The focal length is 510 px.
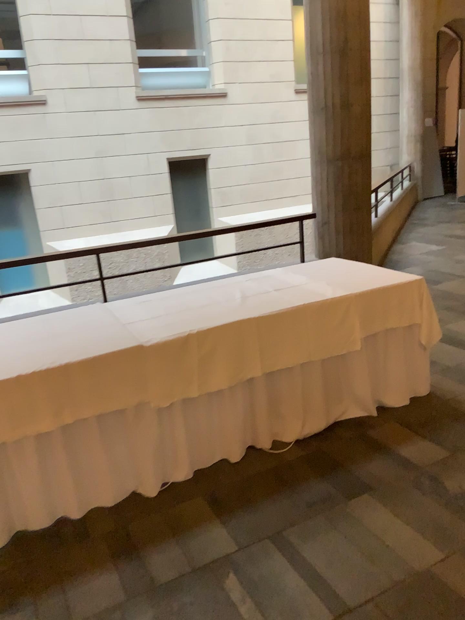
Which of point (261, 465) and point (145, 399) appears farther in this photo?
point (261, 465)

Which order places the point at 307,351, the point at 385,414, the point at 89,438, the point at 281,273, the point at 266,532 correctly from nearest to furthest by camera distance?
the point at 266,532, the point at 89,438, the point at 307,351, the point at 385,414, the point at 281,273

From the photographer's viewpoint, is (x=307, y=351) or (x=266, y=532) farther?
(x=307, y=351)

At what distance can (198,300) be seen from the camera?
289 centimetres

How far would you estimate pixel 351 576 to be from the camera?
1874 mm

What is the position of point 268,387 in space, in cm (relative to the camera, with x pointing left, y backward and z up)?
(-20, -268, -44)

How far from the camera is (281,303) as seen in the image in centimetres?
270

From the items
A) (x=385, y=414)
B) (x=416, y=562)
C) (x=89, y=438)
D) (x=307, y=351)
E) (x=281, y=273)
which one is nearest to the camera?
(x=416, y=562)

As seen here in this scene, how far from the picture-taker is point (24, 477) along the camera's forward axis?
218 cm

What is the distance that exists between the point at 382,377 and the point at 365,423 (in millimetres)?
294

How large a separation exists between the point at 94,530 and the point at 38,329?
101 cm

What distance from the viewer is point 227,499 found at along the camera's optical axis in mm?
2350

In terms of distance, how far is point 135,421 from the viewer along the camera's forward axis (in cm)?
238

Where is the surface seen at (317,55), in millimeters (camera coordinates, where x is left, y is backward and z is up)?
(-712, -4258, 2054)

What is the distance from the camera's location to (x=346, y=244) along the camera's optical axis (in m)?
4.59

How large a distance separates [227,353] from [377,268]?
1.31 meters

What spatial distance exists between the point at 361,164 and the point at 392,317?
2.01 m

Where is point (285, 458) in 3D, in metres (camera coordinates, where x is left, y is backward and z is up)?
(-0.28, -2.63, -0.79)

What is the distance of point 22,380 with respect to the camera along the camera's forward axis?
6.89ft

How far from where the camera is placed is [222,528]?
2172 millimetres

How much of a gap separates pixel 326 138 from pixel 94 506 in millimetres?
3475

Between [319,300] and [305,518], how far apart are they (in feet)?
3.55

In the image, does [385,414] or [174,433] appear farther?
[385,414]
